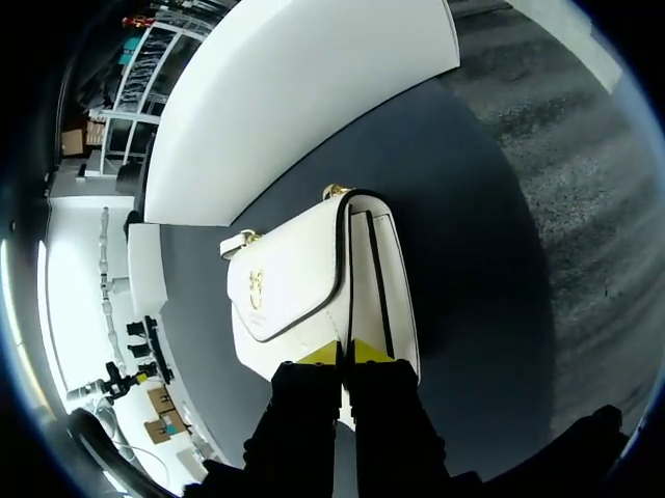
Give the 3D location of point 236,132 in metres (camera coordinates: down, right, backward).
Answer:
(-0.116, -0.099, -0.162)

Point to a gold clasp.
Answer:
(255, 283)

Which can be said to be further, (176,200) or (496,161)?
(176,200)

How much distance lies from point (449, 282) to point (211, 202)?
0.280 meters

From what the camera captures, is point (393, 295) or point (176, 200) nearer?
point (393, 295)

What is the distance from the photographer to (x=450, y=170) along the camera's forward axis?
15.4 centimetres

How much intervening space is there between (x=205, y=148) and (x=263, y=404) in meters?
0.394

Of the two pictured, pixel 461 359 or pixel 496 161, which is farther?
pixel 461 359

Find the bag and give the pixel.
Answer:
[302,292]

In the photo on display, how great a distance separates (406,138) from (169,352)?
1208mm

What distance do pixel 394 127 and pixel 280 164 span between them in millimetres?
135

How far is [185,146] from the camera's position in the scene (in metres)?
0.146

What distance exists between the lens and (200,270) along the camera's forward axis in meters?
0.398

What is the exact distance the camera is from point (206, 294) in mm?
386

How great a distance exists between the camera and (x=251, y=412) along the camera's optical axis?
339 millimetres

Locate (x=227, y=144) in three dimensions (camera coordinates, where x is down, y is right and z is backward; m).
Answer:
(-0.110, -0.112, -0.172)

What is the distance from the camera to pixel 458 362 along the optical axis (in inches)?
6.05

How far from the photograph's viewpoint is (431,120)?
15.7cm

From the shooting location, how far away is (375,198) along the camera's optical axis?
139mm
